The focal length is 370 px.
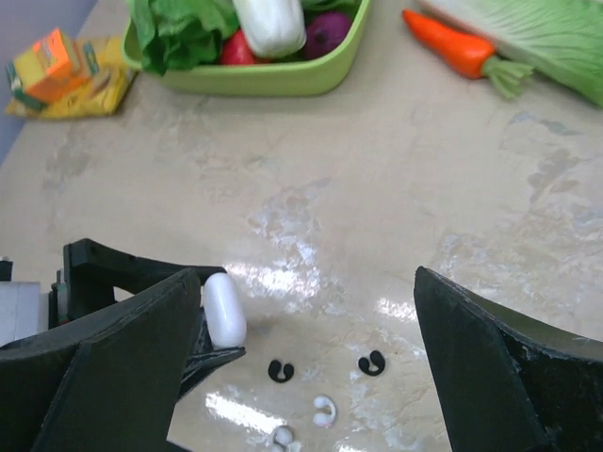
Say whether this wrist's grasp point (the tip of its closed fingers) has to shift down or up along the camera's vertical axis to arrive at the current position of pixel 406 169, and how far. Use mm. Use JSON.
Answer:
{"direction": "up", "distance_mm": 93}

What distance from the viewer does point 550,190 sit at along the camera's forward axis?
0.39 metres

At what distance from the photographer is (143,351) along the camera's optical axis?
0.10m

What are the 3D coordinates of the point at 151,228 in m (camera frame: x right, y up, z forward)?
(-0.214, 0.005, 0.502)

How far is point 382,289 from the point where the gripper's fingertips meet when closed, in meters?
0.27

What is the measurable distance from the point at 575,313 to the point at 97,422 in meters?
0.41

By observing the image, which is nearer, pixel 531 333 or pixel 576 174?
pixel 531 333

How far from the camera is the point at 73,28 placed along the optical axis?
724mm

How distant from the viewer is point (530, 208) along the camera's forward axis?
39.1 cm

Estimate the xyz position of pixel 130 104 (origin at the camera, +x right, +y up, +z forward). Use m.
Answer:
(-0.290, 0.208, 0.598)

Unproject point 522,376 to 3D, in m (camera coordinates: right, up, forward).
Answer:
(0.043, -0.029, 0.073)

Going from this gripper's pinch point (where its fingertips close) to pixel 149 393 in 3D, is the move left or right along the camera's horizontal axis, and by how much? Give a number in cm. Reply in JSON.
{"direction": "left", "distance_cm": 4.3}

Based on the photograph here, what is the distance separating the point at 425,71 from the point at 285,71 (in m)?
0.19

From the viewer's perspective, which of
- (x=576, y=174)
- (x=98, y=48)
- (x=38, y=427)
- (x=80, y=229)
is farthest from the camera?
(x=98, y=48)

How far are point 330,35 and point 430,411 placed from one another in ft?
1.44

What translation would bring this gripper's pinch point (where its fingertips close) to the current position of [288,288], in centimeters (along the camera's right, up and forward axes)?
(-2.2, -4.7, 27.6)

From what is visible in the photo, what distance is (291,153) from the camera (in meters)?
0.49

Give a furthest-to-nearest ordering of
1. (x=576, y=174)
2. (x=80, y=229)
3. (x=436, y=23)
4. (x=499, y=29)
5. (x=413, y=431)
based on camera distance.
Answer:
1. (x=80, y=229)
2. (x=436, y=23)
3. (x=499, y=29)
4. (x=576, y=174)
5. (x=413, y=431)

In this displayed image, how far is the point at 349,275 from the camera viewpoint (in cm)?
41.4

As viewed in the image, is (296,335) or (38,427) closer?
(38,427)

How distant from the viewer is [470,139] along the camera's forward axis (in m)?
0.43

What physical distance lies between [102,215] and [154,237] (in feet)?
0.34

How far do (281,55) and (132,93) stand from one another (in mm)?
291

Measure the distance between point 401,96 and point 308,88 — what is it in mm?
121

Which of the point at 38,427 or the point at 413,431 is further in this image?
the point at 413,431

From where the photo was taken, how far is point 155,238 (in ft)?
1.62

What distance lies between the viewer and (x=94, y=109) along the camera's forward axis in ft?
1.90
